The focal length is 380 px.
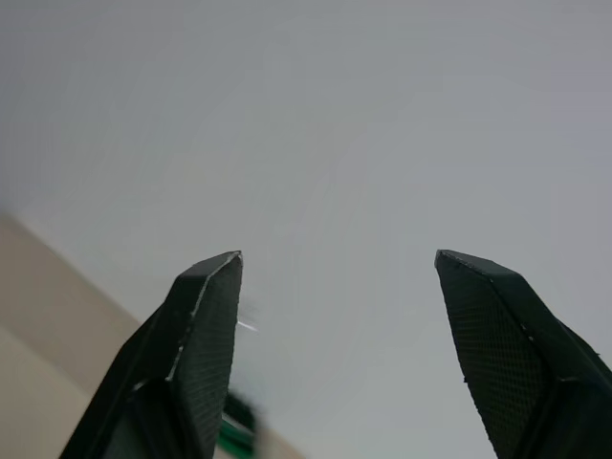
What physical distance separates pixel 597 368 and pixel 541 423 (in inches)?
0.49

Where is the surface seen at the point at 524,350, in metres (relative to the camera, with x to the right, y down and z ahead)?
(0.037, 0.020, 0.063)

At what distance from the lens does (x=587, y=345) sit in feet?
0.208

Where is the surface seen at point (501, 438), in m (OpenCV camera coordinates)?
(0.037, 0.039, 0.071)

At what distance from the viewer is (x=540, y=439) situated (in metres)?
0.062

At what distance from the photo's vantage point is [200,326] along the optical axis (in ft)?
0.222

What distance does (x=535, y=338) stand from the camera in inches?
2.44

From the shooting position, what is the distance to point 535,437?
62 mm

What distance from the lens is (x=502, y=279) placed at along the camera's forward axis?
0.076 m

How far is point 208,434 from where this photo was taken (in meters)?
0.070

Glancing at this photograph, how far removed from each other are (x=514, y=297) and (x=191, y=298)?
0.061m

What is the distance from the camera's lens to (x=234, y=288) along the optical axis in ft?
0.308

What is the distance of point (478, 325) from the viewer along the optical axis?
0.079m

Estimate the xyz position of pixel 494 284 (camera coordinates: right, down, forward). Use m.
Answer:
(0.038, 0.010, 0.075)
